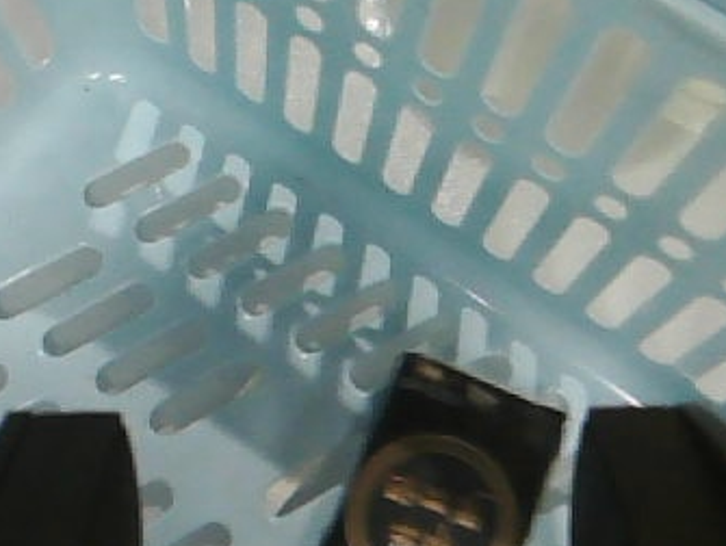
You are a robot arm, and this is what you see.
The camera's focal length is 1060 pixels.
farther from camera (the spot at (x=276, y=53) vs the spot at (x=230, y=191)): The spot at (x=230, y=191)
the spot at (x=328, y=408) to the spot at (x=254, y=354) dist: 0.029 m
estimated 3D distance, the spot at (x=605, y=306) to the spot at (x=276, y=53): 0.124 m
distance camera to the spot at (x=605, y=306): 0.324 m
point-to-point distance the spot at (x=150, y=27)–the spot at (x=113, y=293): 0.087 m
